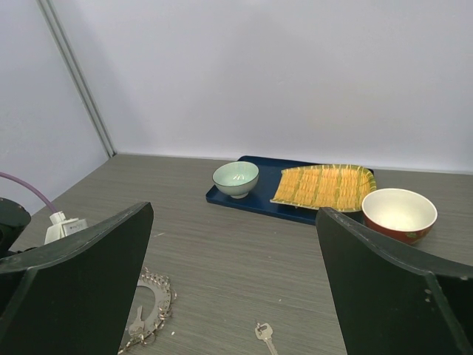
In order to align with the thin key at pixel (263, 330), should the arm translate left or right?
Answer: right
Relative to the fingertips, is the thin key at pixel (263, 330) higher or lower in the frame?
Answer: lower
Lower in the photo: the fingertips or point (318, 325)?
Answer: point (318, 325)
